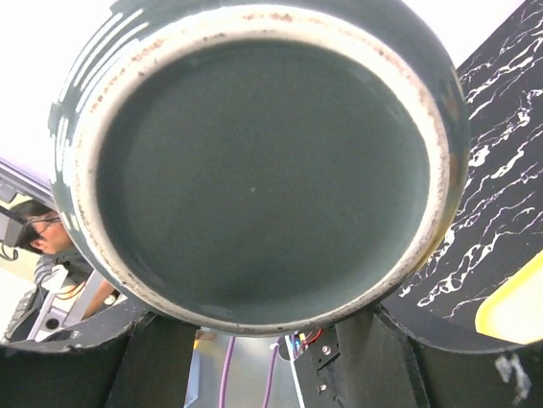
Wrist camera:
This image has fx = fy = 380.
### Kindly provide the distance between the spot at pixel x=70, y=319 and the spot at pixel x=188, y=32.
(A) 43.2 cm (B) 86.9 cm
(B)

### the depth at the spot at pixel x=50, y=286?
(A) 68.1 cm (B) 42.1 cm
(A)

### Which is closer: the spot at pixel x=542, y=98, the spot at pixel x=144, y=193?
(A) the spot at pixel x=144, y=193 (B) the spot at pixel x=542, y=98
(A)

### Relative to the camera, is the spot at pixel x=164, y=185 nearer than the spot at pixel x=502, y=304?
(A) No (B) Yes
(B)

